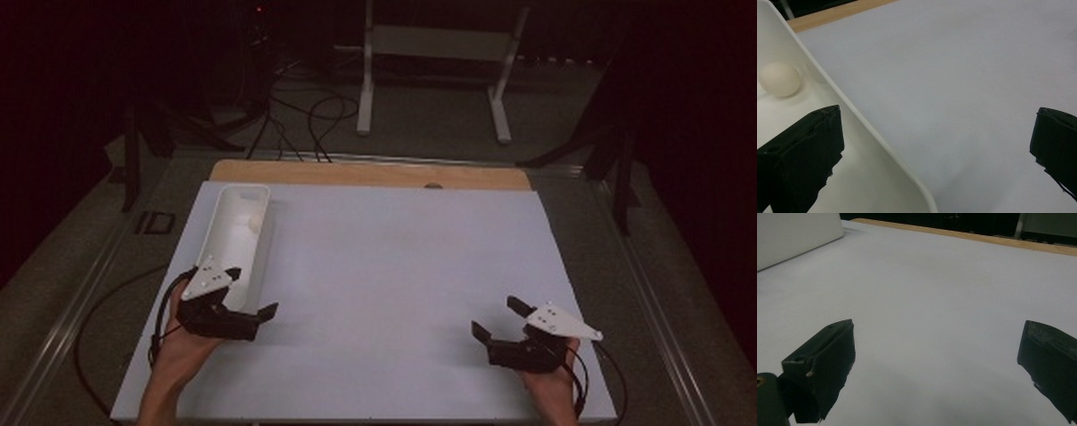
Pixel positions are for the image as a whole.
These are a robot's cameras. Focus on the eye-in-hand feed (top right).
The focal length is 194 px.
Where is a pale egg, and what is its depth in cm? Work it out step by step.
Location: (780, 79)
Opposite edges: (773, 94), (786, 64)
Size in the image = √((786 - 773)² + (94 - 64)²) = 33 px
True size ≈ 3.8 cm
Depth = focal length × true size / size in the image = 194 × 3.8 / 33 = 22.3 cm
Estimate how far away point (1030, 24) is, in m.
0.377
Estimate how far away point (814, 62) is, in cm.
13.8
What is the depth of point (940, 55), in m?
0.303
